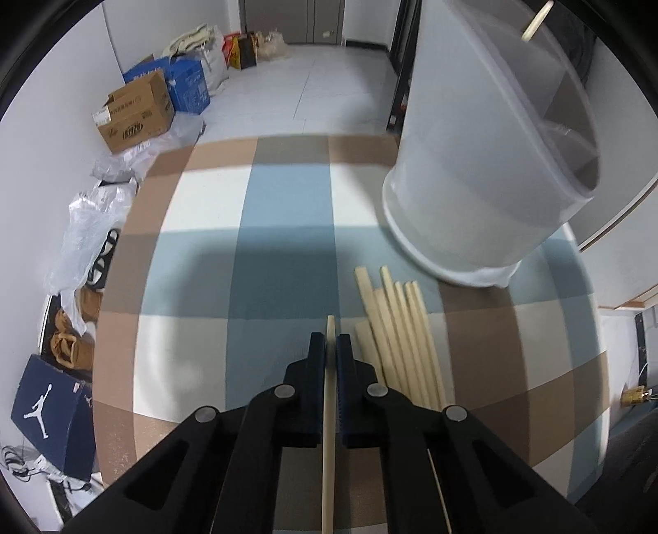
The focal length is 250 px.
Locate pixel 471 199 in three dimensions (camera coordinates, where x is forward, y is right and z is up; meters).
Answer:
(0.090, 0.060, 0.034)

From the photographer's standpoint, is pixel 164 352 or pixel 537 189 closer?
pixel 537 189

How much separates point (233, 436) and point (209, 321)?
3.30 inches

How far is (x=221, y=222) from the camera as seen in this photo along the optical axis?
15.9 centimetres

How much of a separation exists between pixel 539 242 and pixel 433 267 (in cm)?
6.6

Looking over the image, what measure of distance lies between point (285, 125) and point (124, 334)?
973 mm

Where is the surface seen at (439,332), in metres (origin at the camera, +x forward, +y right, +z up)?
(0.137, 0.065, -0.030)

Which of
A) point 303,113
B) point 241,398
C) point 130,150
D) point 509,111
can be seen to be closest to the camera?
point 509,111

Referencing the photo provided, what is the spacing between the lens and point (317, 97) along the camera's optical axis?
958 mm

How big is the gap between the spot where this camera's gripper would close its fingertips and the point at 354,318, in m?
0.022

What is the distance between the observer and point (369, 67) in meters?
1.204

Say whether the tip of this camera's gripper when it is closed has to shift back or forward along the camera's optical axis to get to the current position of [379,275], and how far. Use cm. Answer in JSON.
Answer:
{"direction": "forward", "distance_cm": 2.0}

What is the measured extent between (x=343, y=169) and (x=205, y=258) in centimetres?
12.2

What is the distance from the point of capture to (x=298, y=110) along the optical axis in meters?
0.902

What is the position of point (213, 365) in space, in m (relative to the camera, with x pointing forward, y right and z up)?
(0.122, -0.062, -0.046)

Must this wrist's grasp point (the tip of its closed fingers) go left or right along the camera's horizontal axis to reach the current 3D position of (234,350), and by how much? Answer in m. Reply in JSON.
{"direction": "left", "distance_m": 0.050}

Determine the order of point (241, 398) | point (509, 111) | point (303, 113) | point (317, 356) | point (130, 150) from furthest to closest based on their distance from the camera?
point (303, 113) > point (130, 150) > point (241, 398) > point (317, 356) > point (509, 111)

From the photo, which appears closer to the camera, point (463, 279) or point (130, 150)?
point (463, 279)

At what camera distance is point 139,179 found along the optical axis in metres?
0.631

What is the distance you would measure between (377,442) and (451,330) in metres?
0.096

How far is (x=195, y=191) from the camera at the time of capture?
0.556ft

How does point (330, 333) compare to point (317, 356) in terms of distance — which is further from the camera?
point (330, 333)

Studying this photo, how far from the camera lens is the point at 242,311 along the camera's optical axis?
136mm

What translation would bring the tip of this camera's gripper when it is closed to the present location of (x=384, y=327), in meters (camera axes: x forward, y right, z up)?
(0.006, 0.031, 0.008)

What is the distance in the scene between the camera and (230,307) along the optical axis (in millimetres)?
136

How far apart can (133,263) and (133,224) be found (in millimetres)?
38

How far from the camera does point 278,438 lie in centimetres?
6.1
